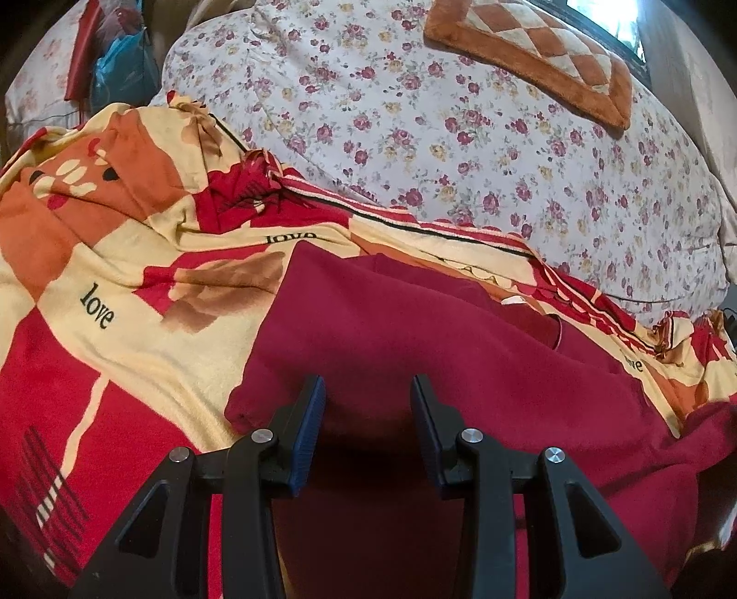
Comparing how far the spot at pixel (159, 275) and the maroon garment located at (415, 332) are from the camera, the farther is the spot at pixel (159, 275).
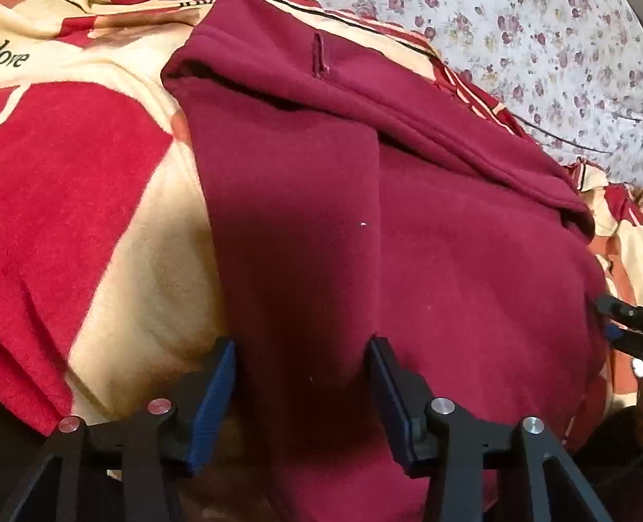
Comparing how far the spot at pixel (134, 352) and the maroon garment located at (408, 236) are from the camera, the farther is the maroon garment located at (408, 236).
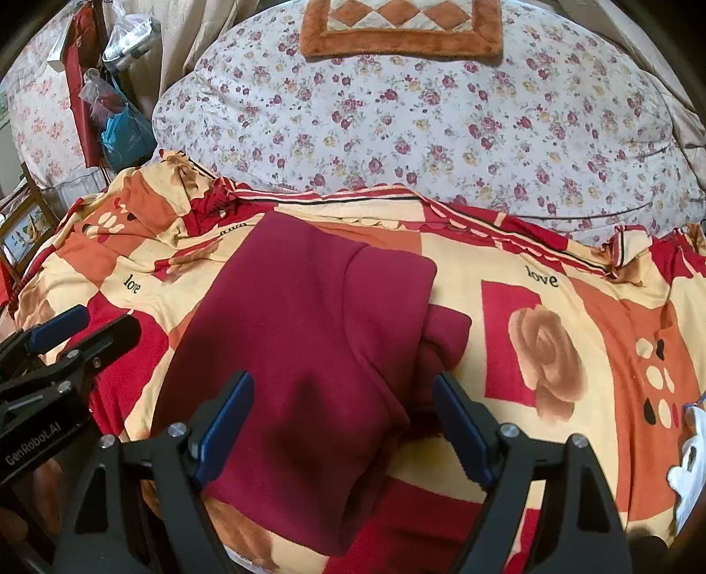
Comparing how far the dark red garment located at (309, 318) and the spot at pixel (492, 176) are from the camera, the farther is the spot at pixel (492, 176).
